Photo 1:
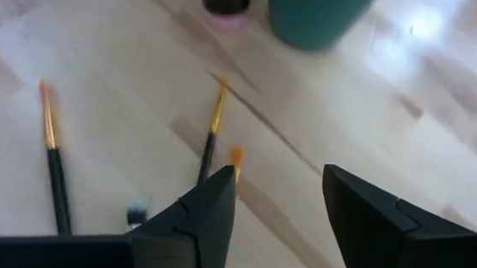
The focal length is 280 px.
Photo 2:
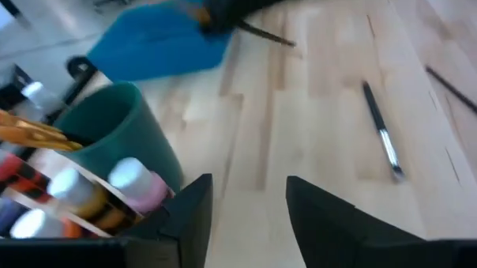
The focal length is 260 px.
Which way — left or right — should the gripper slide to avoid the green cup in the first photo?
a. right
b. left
b. left
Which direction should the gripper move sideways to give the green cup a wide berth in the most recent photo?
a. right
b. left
a. right
